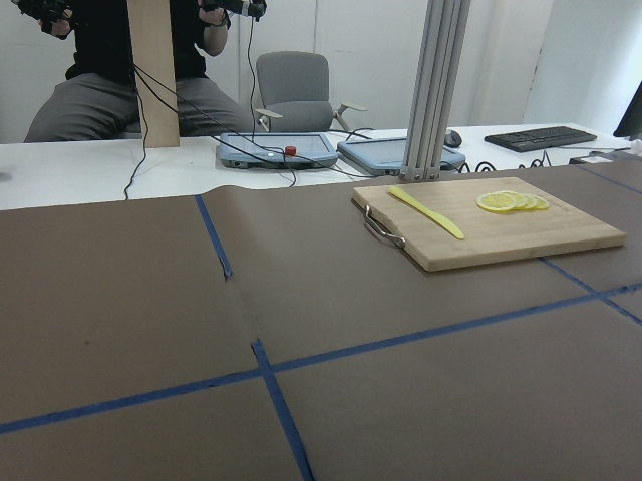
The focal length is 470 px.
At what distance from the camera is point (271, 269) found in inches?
21.67

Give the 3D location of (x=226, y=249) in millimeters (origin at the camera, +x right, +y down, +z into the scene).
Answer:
(-119, 7, 585)

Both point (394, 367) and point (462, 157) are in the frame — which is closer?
point (394, 367)

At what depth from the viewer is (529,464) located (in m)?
0.336

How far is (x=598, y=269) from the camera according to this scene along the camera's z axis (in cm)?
60.2

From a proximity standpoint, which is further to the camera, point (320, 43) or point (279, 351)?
point (320, 43)

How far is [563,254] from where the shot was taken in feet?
2.073

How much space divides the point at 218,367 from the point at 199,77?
4.654 ft

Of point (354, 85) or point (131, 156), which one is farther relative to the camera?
point (354, 85)

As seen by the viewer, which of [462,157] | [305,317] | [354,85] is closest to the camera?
[305,317]

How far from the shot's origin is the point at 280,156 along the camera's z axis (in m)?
1.158

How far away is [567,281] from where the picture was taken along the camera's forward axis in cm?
56.8

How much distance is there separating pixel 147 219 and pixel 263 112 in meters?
1.694

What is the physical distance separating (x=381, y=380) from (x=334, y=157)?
2.820 feet

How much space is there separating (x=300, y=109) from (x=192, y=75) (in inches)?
37.24

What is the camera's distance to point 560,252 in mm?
628

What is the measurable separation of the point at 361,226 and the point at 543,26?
2.219 m

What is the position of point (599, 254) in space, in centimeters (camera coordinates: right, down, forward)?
(38.2, 1.5, 63.9)

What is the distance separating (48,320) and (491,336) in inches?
16.89

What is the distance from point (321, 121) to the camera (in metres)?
2.538

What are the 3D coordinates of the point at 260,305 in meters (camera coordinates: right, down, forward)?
(-0.064, 0.065, 0.487)

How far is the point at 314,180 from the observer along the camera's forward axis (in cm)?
111.1

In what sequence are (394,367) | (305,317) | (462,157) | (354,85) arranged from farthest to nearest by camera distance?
(354,85) → (462,157) → (305,317) → (394,367)
